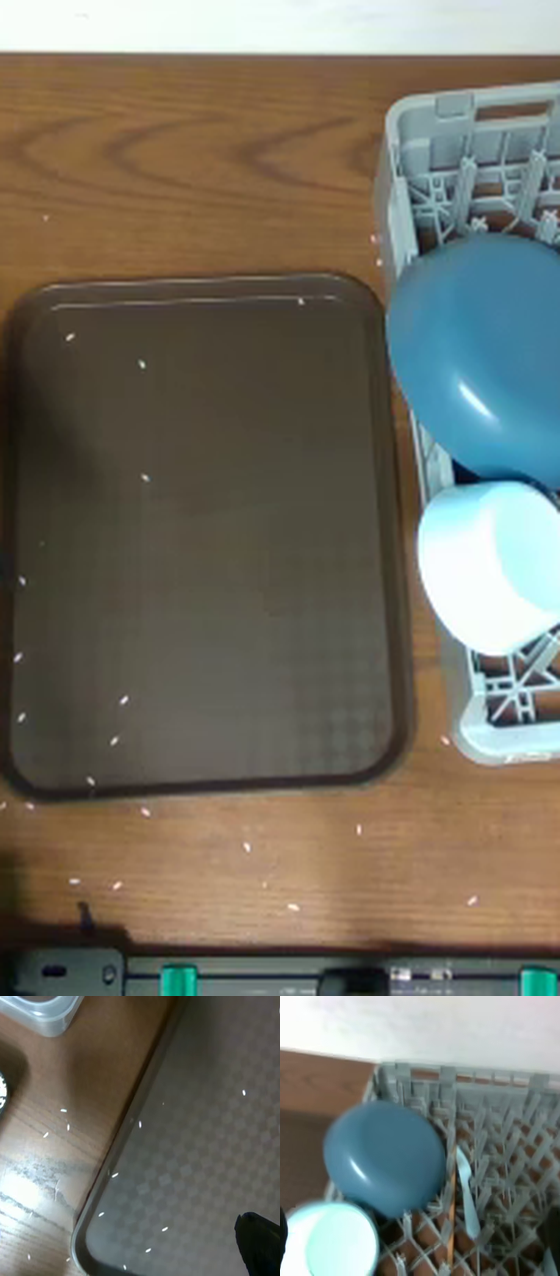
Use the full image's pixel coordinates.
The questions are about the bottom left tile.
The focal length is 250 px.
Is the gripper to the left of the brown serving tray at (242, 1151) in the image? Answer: Yes
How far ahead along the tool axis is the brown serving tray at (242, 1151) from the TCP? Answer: 17.2 cm forward.
